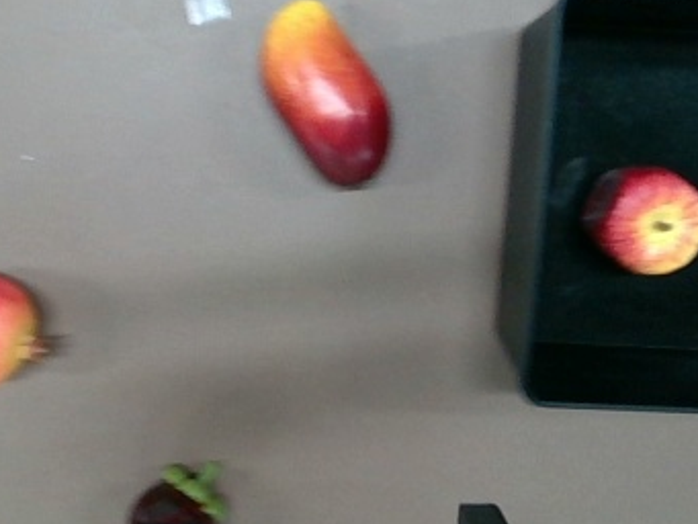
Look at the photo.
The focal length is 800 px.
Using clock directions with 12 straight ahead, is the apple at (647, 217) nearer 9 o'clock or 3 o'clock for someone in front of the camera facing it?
9 o'clock
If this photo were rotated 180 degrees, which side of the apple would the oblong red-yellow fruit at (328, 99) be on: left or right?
right
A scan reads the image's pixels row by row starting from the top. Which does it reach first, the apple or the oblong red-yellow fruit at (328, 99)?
the oblong red-yellow fruit
